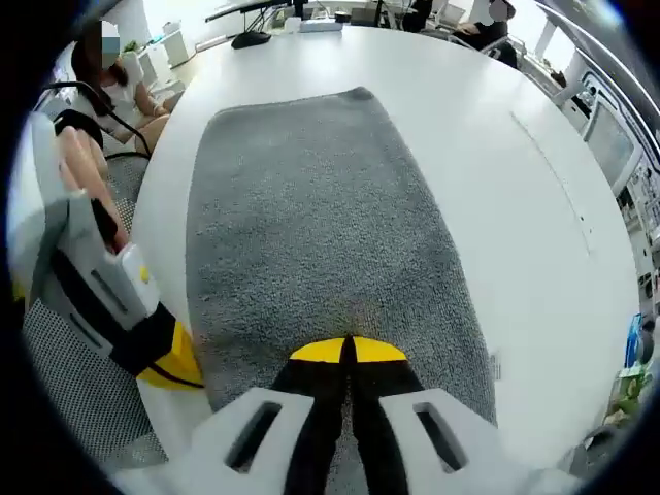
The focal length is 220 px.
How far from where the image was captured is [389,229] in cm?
13.8

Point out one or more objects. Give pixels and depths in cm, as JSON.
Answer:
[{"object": "white table", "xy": [516, 237], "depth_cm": 15.8}, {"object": "grey towel", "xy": [320, 217], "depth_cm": 14.0}]

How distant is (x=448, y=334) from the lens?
0.11 metres

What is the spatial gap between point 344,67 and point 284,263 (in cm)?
30.3

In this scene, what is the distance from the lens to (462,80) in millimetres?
280

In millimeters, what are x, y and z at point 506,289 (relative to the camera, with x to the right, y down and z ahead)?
(136, 40, 139)

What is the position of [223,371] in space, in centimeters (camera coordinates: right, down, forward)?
(-7.2, 8.0, 10.0)

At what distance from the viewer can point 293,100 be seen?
0.20 meters

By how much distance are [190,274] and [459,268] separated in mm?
182

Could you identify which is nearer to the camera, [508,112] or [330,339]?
[330,339]

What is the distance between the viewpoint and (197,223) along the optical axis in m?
0.14

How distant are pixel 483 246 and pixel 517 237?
0.05 metres

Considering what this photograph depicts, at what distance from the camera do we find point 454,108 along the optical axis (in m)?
0.23

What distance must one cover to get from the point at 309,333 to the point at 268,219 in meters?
0.08

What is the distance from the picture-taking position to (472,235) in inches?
6.12

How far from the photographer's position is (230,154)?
0.16 m

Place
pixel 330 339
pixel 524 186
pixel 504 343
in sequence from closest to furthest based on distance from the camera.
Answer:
1. pixel 330 339
2. pixel 504 343
3. pixel 524 186

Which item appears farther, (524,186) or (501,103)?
(501,103)
